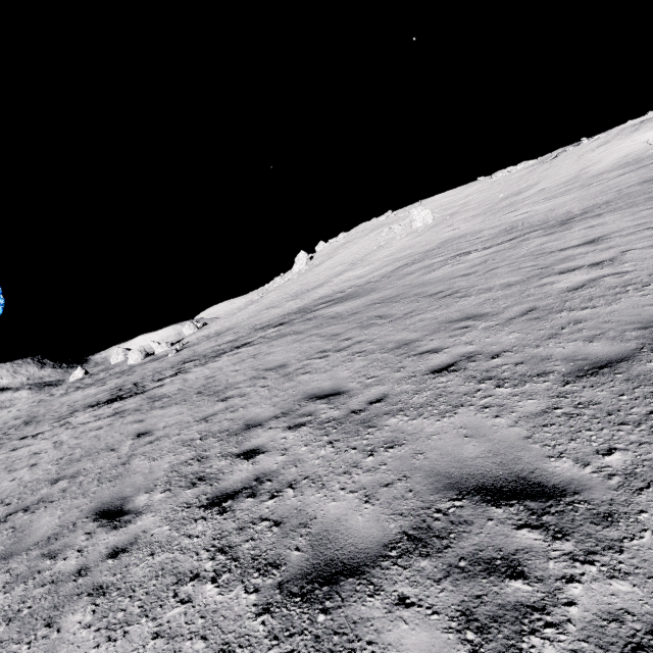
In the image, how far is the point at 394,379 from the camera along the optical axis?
6.23 meters

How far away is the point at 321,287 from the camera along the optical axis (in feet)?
117

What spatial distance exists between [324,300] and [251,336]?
21.1 ft

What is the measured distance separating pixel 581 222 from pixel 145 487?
1817 cm

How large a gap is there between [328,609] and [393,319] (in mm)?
8932

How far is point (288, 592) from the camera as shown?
8.95ft

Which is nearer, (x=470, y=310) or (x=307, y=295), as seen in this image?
(x=470, y=310)

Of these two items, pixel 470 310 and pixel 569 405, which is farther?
pixel 470 310

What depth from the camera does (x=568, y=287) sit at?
24.9ft

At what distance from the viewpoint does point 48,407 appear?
31188 mm

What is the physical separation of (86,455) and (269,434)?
21.2ft

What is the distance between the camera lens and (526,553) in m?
2.34

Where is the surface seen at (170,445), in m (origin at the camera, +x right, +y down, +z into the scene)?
(-3.44, 2.63, 7.21)

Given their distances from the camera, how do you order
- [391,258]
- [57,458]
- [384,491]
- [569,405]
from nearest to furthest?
1. [384,491]
2. [569,405]
3. [57,458]
4. [391,258]

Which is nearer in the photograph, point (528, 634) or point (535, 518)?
point (528, 634)

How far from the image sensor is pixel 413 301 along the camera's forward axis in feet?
40.2

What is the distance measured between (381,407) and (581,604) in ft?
11.2

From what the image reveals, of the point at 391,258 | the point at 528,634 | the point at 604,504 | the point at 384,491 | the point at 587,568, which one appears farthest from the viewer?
the point at 391,258

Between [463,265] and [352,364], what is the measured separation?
33.5ft

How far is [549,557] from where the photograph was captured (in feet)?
7.41

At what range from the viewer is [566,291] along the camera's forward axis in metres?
7.38

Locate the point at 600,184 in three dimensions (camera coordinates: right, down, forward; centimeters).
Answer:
(1838, -955, 2191)

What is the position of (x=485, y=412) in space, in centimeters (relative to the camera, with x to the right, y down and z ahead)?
(201, 109, 414)
